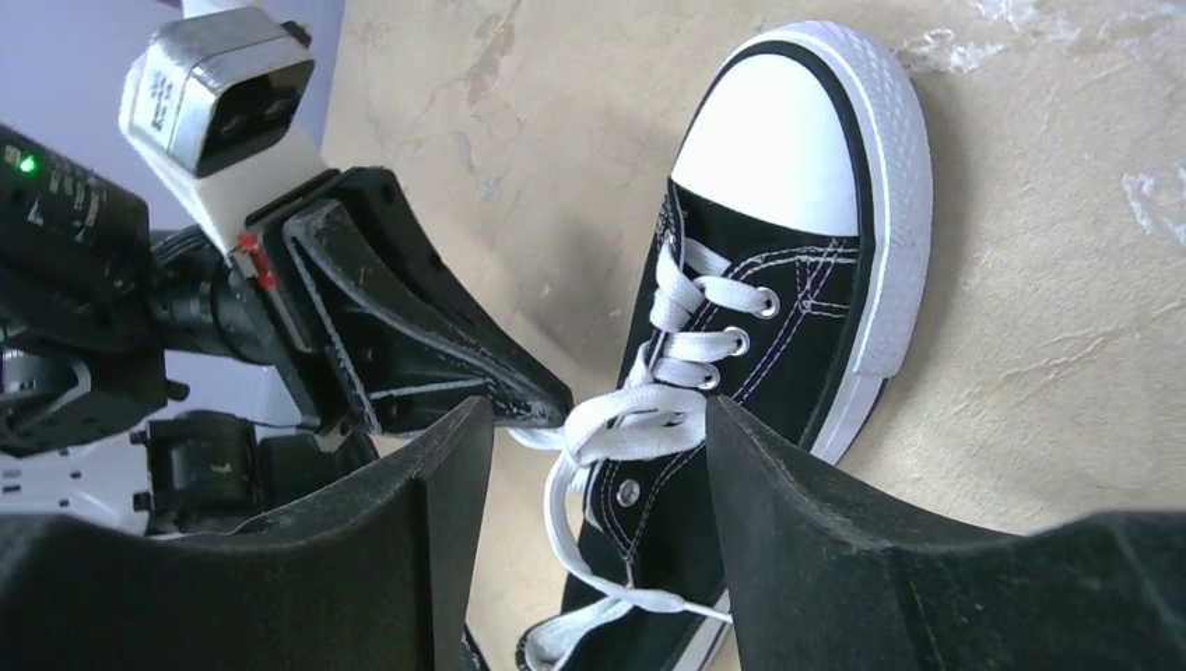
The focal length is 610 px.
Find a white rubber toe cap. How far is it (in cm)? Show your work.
Pixel: (764, 161)
Opposite edges: (757, 219), (816, 80)
Span in the image = √((816 - 757)² + (219 - 80)²) = 151 px
Real span ≈ 3.9 cm
Distance from the camera = focal length · real span / span in the image = 610 · 3.9 / 151 = 15.8 cm
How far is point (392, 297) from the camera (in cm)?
22.1
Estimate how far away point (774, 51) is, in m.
0.166
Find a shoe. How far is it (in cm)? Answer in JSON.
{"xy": [779, 290], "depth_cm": 17.2}
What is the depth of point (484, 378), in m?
0.239
